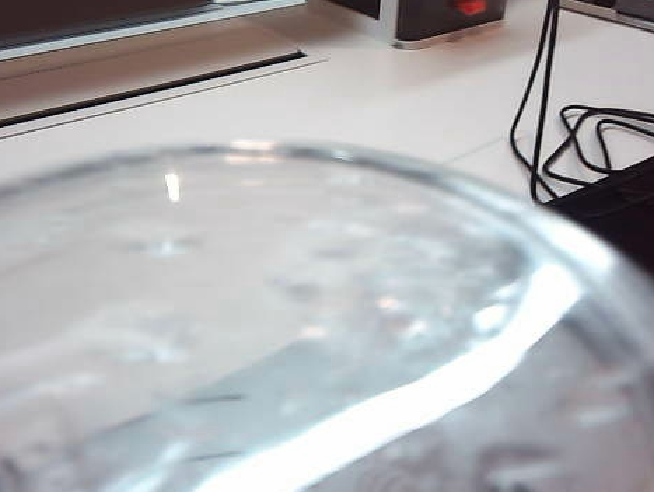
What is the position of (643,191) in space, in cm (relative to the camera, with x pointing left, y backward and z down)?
(-17.0, -35.3, -3.0)

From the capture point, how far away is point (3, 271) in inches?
11.45

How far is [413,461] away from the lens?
0.684ft

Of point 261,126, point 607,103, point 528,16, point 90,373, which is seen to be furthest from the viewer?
point 528,16

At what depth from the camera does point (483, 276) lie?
29.1cm

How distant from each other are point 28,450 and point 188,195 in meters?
0.169

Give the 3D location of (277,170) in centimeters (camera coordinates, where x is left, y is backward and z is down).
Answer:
(2.9, -37.5, -4.5)

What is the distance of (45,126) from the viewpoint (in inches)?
16.47

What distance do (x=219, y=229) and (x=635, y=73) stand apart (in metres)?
0.375

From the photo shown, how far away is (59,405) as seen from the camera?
22.6cm

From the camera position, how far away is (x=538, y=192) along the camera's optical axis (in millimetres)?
359

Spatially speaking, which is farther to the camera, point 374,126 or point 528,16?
point 528,16

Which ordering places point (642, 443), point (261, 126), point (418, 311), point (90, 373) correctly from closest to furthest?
point (642, 443) → point (90, 373) → point (418, 311) → point (261, 126)

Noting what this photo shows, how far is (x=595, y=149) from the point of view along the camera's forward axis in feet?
1.327

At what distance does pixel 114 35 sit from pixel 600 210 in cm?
44.5

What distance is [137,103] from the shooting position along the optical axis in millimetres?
453

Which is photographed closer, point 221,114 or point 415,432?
point 415,432

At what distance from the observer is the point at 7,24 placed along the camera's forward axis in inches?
20.10

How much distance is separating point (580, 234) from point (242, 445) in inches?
7.77

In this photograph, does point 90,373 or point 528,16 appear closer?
point 90,373

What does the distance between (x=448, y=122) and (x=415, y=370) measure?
239mm

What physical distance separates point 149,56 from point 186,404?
0.387m

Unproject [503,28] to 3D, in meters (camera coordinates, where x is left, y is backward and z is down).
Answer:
(-0.166, -0.606, -0.205)
